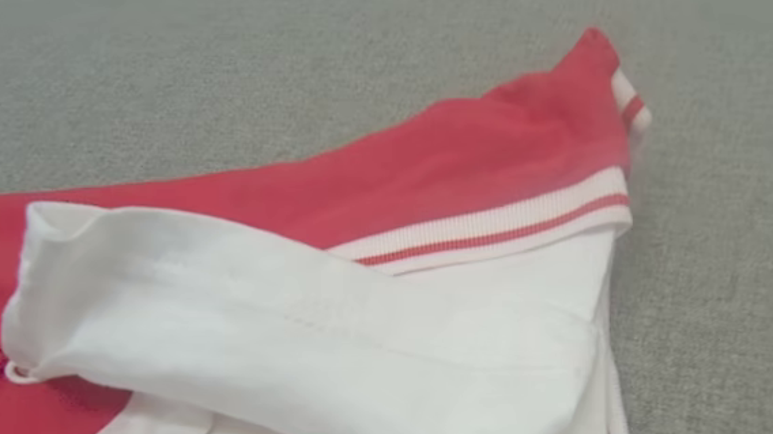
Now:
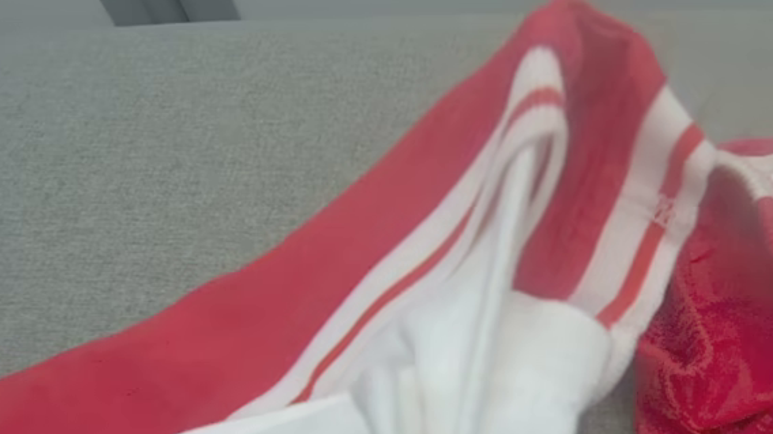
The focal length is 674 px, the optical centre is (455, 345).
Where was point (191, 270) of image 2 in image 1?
hidden
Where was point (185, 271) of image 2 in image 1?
hidden
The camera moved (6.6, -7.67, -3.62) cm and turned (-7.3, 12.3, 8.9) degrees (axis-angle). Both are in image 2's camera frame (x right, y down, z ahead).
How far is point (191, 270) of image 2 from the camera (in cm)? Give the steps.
In image 1: hidden, so can't triangulate
Depth ≈ 23.9 cm
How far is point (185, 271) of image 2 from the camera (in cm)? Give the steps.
In image 1: hidden, so can't triangulate
Depth ≈ 23.9 cm
